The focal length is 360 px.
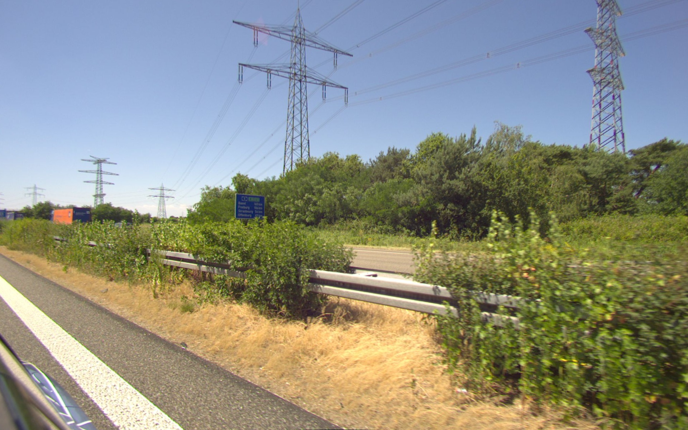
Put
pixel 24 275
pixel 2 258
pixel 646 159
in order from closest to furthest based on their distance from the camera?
pixel 24 275, pixel 2 258, pixel 646 159

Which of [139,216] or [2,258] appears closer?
[139,216]

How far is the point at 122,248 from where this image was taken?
8936mm

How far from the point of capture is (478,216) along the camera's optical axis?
27136 mm

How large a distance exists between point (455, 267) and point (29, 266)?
13.7 meters

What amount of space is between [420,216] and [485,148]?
7768 mm

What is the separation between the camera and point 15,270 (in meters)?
10.7

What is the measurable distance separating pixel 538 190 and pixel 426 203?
8206mm

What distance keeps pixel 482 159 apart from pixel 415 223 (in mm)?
7408

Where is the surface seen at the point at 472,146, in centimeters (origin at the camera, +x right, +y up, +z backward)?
(1069, 518, -2850)

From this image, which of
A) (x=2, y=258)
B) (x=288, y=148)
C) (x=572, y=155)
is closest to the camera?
(x=2, y=258)

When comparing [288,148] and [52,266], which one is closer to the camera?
[52,266]

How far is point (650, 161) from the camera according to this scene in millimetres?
51541

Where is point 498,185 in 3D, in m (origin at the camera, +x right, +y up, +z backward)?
(11.04, 1.92, -24.64)

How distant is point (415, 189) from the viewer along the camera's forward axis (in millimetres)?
29088

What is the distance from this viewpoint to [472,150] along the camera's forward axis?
92.4 ft

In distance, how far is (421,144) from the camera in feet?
159

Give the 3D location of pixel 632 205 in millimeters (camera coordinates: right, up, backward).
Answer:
(33212, 905, -40465)

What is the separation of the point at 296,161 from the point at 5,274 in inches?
1838

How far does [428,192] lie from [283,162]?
45.1 metres

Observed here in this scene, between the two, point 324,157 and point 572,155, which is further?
point 324,157

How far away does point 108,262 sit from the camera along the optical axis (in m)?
8.97

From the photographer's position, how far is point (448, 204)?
28.9 m
